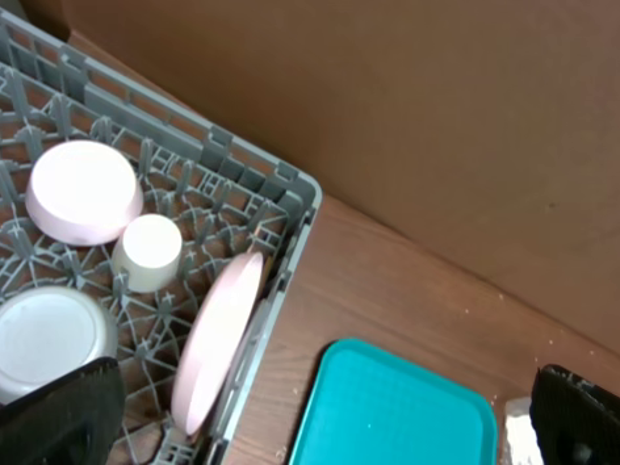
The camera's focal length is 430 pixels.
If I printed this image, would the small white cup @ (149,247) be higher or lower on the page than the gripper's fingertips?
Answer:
higher
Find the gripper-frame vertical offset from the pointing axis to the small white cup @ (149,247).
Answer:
down 5.3 inches
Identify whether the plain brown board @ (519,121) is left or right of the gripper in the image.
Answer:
right
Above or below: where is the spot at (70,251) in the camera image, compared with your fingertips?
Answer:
above
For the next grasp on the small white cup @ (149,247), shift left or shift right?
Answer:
left
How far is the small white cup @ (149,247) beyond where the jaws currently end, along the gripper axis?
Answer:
12.1 inches
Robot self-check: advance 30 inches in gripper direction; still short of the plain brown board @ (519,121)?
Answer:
no
